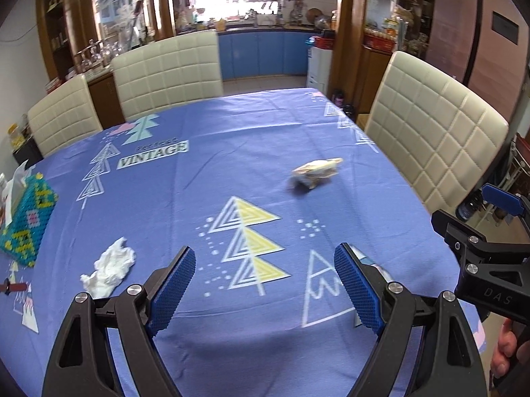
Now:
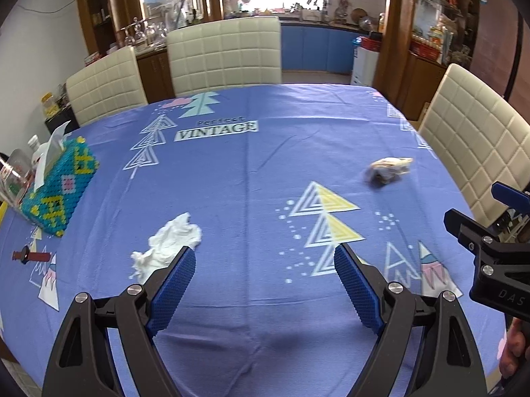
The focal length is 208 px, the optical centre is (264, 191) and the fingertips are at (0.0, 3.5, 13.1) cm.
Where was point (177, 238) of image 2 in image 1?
[116, 261]
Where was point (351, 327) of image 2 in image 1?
[270, 337]
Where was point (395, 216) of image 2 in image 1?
[321, 221]
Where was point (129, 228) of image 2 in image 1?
[81, 255]
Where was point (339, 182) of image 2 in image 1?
[260, 193]
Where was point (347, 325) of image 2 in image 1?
[266, 336]
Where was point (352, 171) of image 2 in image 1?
[275, 180]
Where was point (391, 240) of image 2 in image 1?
[315, 248]
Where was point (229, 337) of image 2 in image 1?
[162, 345]
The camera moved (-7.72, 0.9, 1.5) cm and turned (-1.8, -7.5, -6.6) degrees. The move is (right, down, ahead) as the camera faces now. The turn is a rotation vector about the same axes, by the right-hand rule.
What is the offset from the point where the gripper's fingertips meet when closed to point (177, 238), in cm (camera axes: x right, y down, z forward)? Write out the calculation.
Same point in image 1: (116, 261)
Lens distortion: too large to triangulate
Depth by eye ≈ 23.4 cm
Right of the camera ≈ -10.6 cm
Down from the camera ≈ 5.8 cm
Offset = (right, down, depth) - fingertips = (-10.6, 5.8, 23.4) - (0.0, 3.5, 13.1) = (-10.6, 2.3, 10.3) cm
Between the fingers? no
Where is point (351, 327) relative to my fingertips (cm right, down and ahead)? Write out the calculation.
Same point in image 1: (270, 337)
Lens distortion: too large to triangulate
Depth by eye ≈ 17.1 cm
Right of the camera ≈ 9.1 cm
Down from the camera ≈ 14.4 cm
Offset = (right, down, depth) - fingertips = (9.1, 14.4, 17.1) - (0.0, 3.5, 13.1) = (9.1, 10.9, 4.0) cm
Between the fingers? no
